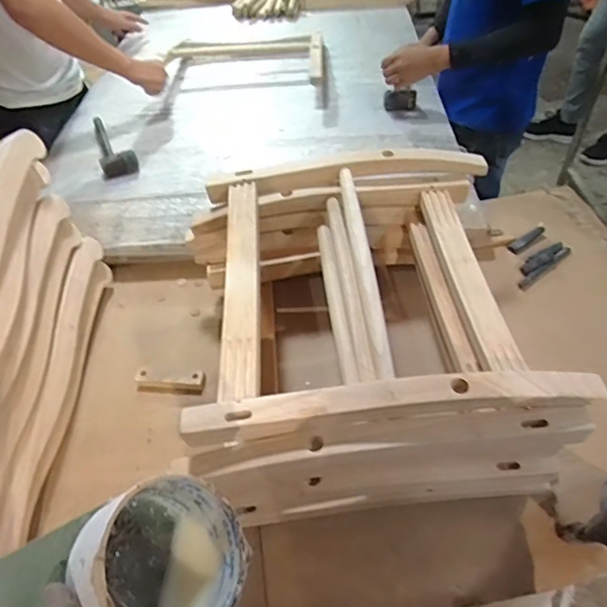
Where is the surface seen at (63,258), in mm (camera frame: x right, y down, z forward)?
(-416, -78, 853)

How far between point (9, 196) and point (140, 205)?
37.6cm

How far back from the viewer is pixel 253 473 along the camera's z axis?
0.524m

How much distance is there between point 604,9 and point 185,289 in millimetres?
2426

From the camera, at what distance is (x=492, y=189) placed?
1.636 meters

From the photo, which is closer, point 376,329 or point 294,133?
point 376,329

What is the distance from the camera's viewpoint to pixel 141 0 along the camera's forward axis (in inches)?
88.42

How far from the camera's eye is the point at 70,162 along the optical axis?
1252mm

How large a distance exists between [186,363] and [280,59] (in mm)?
994

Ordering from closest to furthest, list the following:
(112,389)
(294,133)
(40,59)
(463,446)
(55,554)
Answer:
(55,554)
(463,446)
(112,389)
(294,133)
(40,59)

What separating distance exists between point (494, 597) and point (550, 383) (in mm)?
291

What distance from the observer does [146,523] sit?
0.301 meters

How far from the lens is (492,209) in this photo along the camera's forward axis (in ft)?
3.373

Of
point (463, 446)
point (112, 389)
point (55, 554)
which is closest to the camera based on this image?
point (55, 554)

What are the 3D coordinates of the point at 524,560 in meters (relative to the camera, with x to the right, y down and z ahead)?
(0.280, 0.325, 0.621)

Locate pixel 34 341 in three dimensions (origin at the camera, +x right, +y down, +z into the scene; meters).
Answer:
(-0.396, 0.057, 0.725)

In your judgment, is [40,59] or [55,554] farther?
[40,59]

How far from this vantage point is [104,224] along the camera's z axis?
3.422 ft

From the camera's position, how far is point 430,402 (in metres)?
0.507

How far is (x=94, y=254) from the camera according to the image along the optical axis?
0.950 metres

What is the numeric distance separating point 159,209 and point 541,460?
0.844 m

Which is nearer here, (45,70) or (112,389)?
(112,389)

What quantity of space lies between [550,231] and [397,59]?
54.6cm
